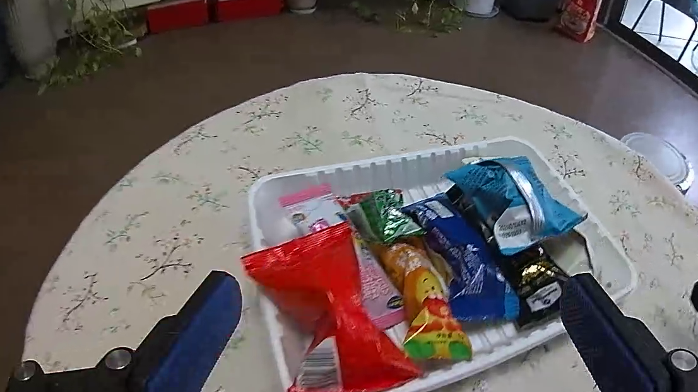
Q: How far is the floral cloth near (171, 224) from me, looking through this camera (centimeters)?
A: ~30.1cm.
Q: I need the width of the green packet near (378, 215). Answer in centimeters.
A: ~3.7cm.
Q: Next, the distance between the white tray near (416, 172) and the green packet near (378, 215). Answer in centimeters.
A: ~7.5cm.
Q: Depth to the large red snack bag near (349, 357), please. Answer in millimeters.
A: ~184mm.
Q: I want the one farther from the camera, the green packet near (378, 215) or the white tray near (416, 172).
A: The white tray.
